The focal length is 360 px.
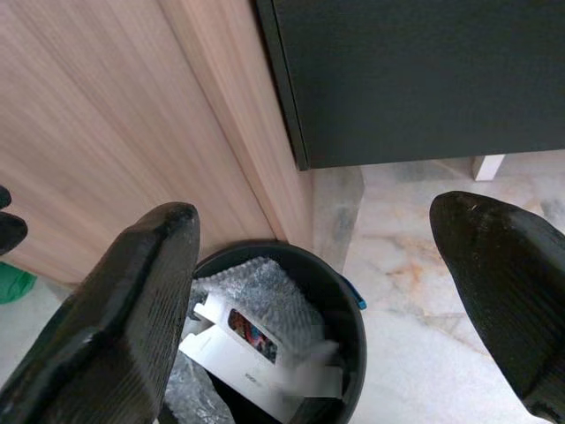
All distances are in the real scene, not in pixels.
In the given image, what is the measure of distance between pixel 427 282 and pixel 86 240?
672mm

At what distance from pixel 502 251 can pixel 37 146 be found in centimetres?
45.3

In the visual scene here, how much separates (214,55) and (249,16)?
137 millimetres

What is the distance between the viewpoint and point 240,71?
0.383m

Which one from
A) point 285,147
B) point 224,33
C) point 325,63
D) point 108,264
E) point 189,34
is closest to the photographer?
point 108,264

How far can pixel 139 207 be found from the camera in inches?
20.86

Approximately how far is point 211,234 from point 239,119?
28.9 centimetres

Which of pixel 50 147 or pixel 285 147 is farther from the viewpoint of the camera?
pixel 285 147

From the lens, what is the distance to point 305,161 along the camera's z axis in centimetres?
67.7

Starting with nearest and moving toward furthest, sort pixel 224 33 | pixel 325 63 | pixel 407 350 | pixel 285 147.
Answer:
pixel 224 33 < pixel 325 63 < pixel 285 147 < pixel 407 350

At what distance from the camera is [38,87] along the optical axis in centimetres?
31.1

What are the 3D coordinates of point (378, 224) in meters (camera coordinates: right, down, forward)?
(0.223, 0.039, 0.818)

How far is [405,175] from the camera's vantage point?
85.7cm

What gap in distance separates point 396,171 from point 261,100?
51.1 centimetres

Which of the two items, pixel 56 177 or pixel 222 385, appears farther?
pixel 222 385

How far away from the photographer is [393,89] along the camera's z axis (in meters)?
0.516

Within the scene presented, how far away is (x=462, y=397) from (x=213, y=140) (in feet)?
2.018

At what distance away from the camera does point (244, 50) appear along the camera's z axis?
0.393 metres

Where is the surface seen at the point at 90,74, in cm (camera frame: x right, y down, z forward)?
(-15.8, -11.1, 29.8)

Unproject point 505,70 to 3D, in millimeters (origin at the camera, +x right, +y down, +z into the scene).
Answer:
(303, -186, 480)

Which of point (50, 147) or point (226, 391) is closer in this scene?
point (50, 147)

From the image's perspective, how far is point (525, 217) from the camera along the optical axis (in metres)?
0.070

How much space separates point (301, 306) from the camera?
0.600m
